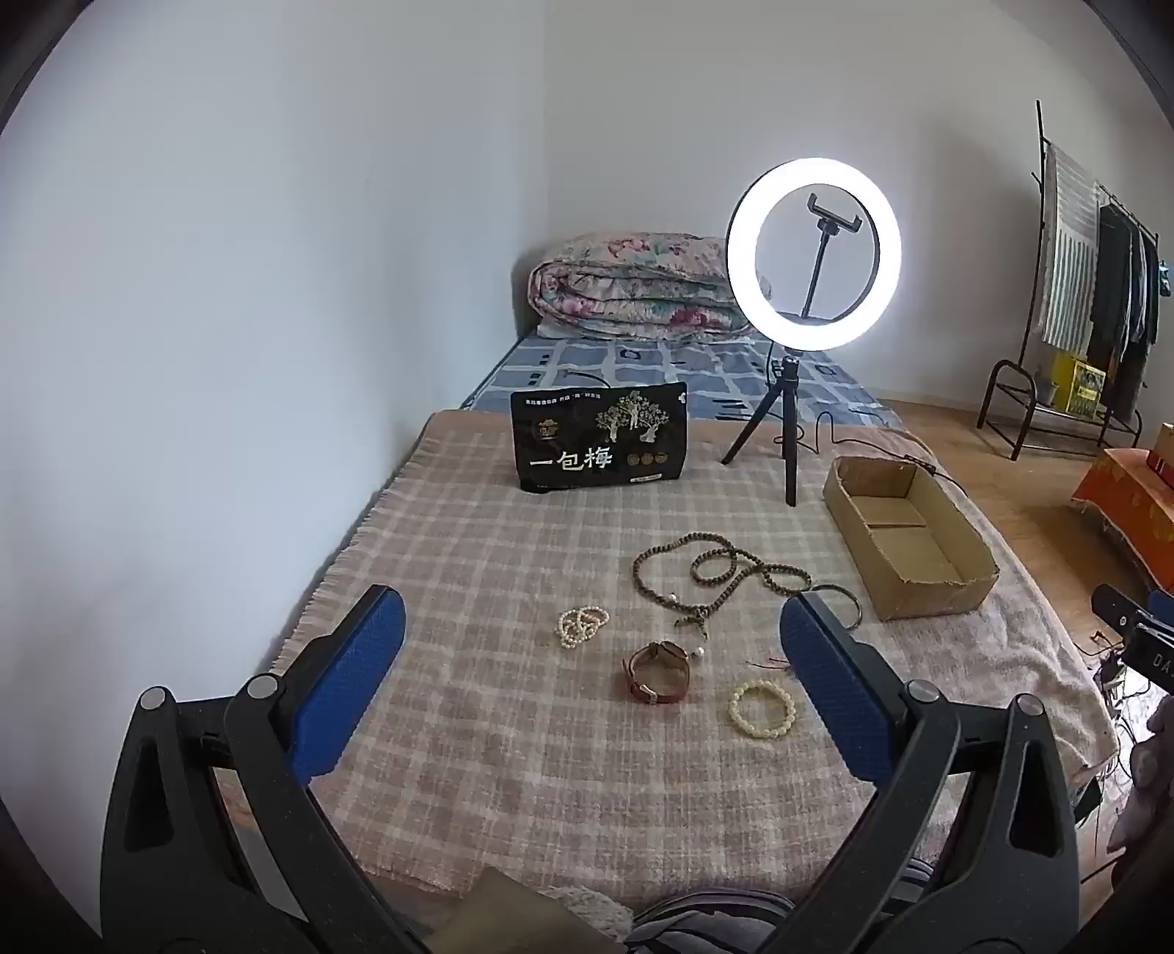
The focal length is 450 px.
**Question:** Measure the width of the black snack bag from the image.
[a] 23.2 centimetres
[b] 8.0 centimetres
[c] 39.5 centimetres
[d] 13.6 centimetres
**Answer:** [d] 13.6 centimetres

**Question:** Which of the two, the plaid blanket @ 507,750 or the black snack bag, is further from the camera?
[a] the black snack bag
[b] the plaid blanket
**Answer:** [a] the black snack bag

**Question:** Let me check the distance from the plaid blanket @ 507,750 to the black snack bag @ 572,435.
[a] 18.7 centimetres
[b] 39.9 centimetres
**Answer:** [b] 39.9 centimetres

